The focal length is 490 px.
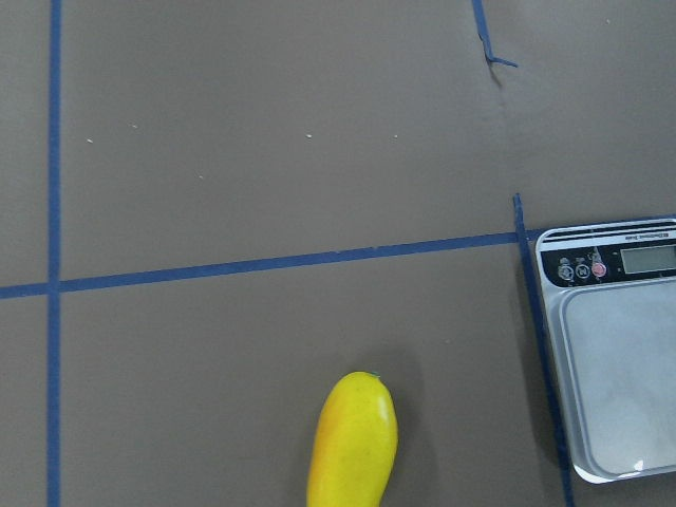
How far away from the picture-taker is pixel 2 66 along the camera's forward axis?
0.448m

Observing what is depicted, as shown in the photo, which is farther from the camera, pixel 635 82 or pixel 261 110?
pixel 635 82

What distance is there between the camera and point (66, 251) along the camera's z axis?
42.1cm

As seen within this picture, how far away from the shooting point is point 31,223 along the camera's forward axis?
42.4 cm

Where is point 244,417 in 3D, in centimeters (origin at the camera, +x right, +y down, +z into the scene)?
(-7.7, 13.4, 40.5)

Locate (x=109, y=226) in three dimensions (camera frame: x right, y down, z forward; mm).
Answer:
(-199, -25, 428)

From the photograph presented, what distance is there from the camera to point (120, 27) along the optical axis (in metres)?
0.462

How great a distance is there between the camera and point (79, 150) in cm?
43.8

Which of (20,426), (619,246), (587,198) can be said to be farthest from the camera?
(587,198)

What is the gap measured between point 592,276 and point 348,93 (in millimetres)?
273

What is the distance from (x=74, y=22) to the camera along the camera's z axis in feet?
1.510

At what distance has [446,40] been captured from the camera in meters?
0.480

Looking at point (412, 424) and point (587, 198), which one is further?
point (587, 198)

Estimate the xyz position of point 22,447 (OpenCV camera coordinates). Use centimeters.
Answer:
(-25.3, 15.4, 39.1)

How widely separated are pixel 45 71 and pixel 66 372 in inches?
10.79

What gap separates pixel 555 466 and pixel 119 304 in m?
0.391

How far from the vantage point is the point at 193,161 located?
0.442 m

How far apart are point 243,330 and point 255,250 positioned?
69 millimetres

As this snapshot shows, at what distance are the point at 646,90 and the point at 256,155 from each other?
1.277ft

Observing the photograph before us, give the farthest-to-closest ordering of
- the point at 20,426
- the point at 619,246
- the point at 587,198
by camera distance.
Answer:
the point at 587,198 → the point at 619,246 → the point at 20,426

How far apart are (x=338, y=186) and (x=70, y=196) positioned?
0.776 feet

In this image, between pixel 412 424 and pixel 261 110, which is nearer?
pixel 412 424

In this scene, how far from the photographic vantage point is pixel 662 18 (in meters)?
0.501
